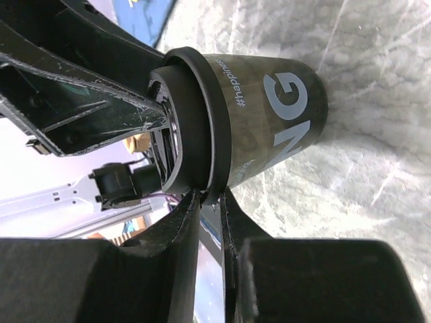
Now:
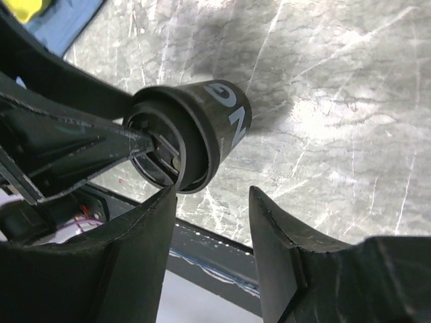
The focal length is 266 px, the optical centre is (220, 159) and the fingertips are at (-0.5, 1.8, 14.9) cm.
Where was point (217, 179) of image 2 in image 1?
[276, 184]
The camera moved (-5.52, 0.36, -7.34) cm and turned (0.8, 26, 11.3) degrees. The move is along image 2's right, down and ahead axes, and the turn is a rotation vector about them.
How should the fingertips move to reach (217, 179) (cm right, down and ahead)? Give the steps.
Match in image 1: (276, 184)
Lens distortion: small
Corrected for the turn = (276, 184) rotated by (-0.8, -26, -11.3) degrees = (158, 189)
Parallax in x = 158 - 217 = -59 px
Pixels from centre = 158 - 220 = -62 px
Depth = (focal length * move right - pixels from centre * move ahead) / parallax = (266 * (-5.52) - (-62) * (-7.34)) / (-59) = (-1468.32 - 455.08) / (-59) = -1923.4 / (-59) = 32.6 cm
Right of the camera = (x - centre x) * depth / focal length = (217 - 220) * 32.6 / 266 = -0.4 cm
Down from the camera = (y - centre y) * depth / focal length = (179 - 159) * 32.6 / 266 = 2.5 cm
Offset = (right, down, depth) - fingertips = (-0.4, 2.5, 32.6) - (-0.5, 1.8, 14.9) = (0.1, 0.7, 17.7) cm
Between the fingers? no
